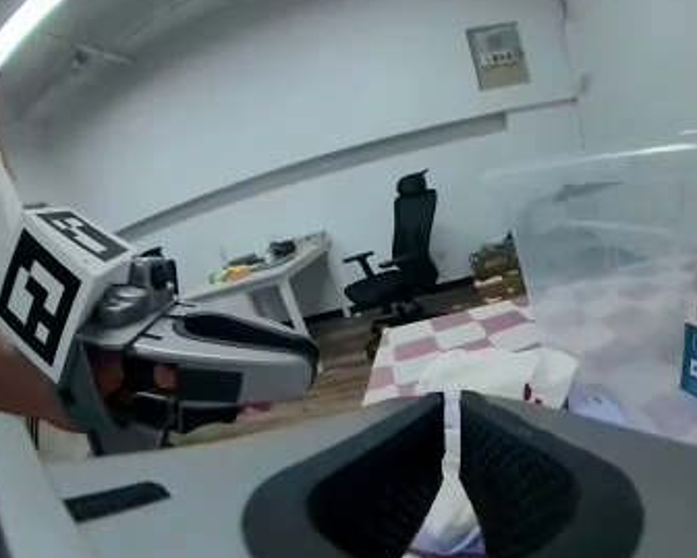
Looking at pixel <509, 129> and pixel <216, 75>, the one further back is pixel <216, 75>.
The 3D distance between pixel <216, 75> and pixel <509, 129> comes to 8.7ft.
From where the picture was taken, pixel <316, 30> is about 7.4ft away.
Pixel <258, 57> lies at roughly 8.0ft from the camera.
From pixel <654, 270> to pixel <322, 245> it is 8.5ft.
The camera is separated from pixel <322, 245> by 8.9ft.
The real-world distance between pixel <258, 57> and pixel <695, 283> is approximately 10.4ft.
Depth comparison of pixel <654, 270> and pixel <695, 283>: the farther is pixel <654, 270>.
